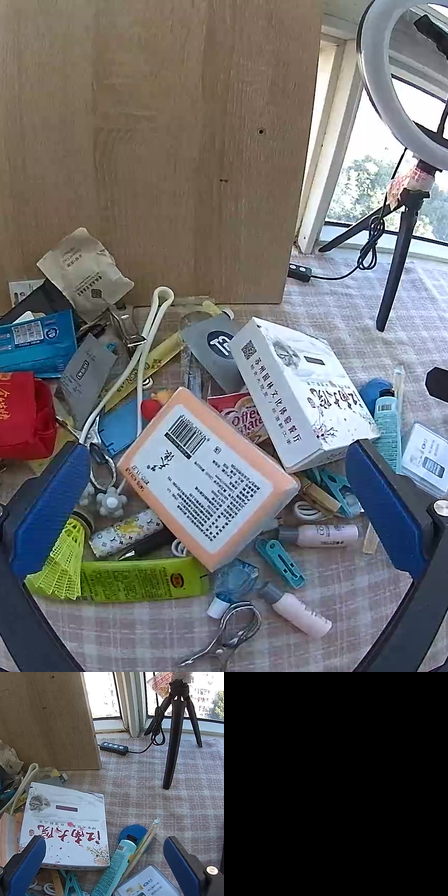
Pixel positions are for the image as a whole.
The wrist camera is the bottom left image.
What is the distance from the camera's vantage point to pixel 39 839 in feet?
0.312

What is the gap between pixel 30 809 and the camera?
0.648 ft

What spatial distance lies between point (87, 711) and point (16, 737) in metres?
0.182

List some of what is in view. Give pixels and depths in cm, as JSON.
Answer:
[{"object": "teal tube", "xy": [117, 872], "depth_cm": 18.5}, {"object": "white box", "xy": [64, 824], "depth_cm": 20.6}]

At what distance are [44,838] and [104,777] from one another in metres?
0.183

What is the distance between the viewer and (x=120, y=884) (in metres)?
0.183

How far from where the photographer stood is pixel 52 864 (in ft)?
0.561

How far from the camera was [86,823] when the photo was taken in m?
0.222

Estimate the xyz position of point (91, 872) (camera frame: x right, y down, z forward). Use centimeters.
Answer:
(-3.1, 13.5, 21.9)

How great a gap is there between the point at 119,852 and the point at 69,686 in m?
0.272

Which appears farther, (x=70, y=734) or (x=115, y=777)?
(x=115, y=777)

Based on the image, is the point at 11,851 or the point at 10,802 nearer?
the point at 11,851

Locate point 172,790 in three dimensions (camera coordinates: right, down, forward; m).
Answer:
(0.112, 0.012, 0.287)

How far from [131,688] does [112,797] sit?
0.740 ft

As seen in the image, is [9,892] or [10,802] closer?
[9,892]

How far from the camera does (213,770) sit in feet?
0.980

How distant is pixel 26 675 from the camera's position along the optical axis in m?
0.217

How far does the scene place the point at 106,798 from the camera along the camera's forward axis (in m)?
0.298
